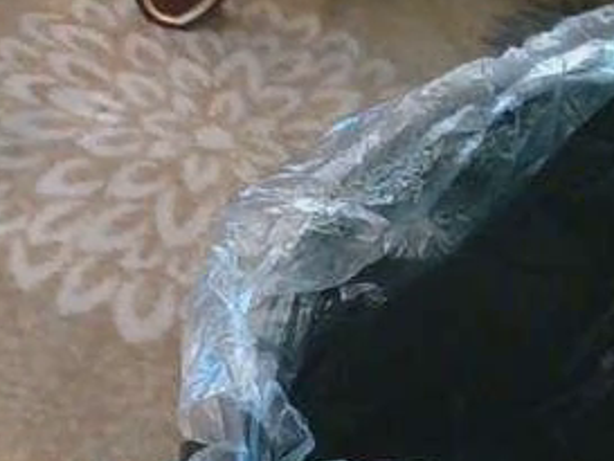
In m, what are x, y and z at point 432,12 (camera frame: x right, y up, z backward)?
(0.131, 0.230, -0.972)

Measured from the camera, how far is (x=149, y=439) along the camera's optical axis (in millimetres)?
540

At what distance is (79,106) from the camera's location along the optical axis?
738 millimetres

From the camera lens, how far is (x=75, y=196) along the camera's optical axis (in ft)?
2.185

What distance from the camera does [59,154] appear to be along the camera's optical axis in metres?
0.693

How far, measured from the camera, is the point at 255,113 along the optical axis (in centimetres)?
78.5

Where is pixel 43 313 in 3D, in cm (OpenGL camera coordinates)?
(-17.7, -5.7, -58.4)

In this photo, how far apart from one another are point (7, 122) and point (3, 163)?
48mm

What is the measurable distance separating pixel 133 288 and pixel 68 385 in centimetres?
9.3

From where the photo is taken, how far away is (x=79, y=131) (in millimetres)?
718

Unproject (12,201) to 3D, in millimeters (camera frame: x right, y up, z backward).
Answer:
(-220, 22, -647)

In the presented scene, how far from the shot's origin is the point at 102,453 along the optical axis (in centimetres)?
52.6

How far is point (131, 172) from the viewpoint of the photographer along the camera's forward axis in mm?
698

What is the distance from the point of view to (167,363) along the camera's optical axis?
582 millimetres
